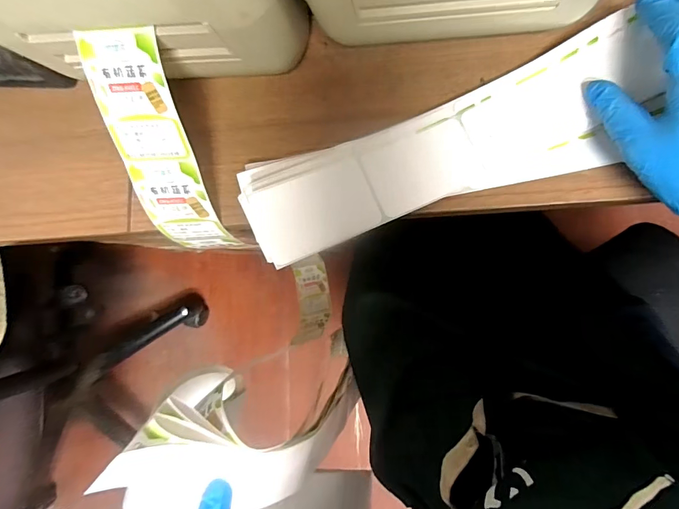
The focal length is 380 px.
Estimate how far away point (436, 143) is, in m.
0.257
